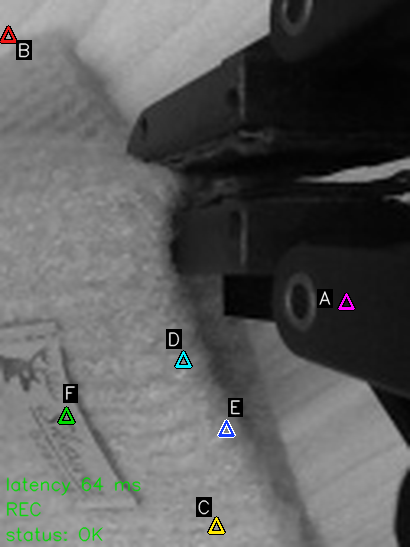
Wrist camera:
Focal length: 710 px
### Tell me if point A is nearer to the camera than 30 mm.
No.

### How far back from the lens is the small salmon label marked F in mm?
About 103 mm.

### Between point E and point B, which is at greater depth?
Point B.

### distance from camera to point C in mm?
About 108 mm.

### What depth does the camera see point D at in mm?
About 97 mm.

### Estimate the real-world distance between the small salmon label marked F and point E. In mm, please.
About 23 mm.

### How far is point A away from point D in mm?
About 37 mm.

